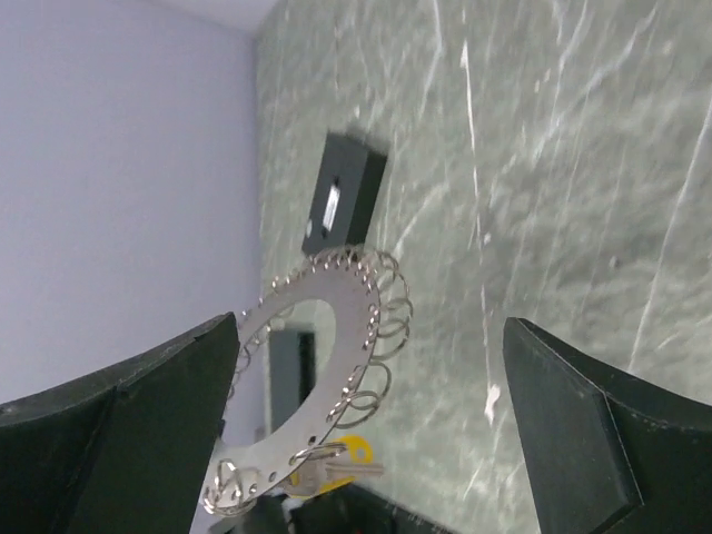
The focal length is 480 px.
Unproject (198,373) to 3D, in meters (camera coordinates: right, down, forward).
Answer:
(-0.038, 0.026, 0.121)

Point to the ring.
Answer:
(327, 323)

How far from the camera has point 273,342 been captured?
27.86 inches

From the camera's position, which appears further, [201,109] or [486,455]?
[201,109]

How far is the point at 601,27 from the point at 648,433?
0.328 metres

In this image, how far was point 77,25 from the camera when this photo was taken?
748 millimetres

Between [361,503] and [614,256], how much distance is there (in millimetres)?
394

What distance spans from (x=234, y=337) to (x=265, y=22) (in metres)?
0.810

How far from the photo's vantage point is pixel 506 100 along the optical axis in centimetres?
37.5

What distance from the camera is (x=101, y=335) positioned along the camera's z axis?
718 mm

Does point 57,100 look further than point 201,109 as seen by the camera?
No

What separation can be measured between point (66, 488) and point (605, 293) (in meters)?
0.308

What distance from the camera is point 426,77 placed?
45.9 cm

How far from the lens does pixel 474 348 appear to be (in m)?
0.402

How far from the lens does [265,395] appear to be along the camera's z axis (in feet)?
2.701

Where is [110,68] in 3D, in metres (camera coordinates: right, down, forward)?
(-0.376, -0.306, 0.765)

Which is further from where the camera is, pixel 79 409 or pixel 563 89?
pixel 563 89

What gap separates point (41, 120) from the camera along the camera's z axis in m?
0.709
